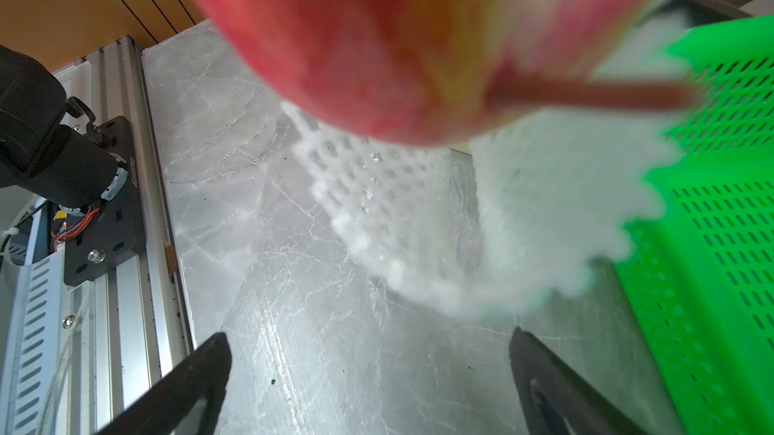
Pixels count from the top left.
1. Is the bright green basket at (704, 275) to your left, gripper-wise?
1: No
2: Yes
1
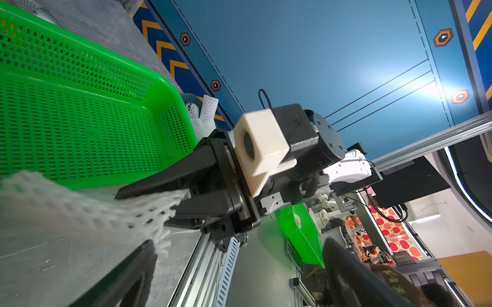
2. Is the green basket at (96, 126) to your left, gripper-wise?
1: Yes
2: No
1
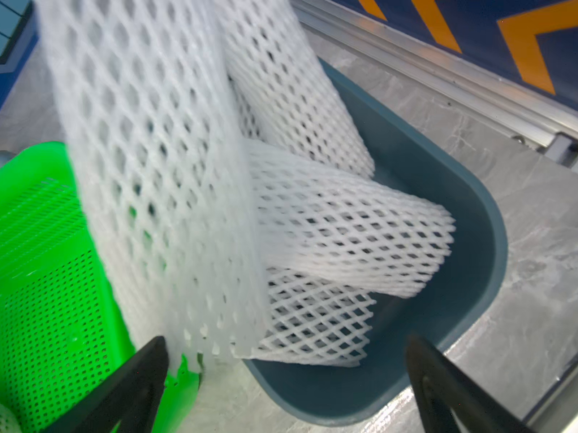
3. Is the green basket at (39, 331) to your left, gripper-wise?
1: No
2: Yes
2
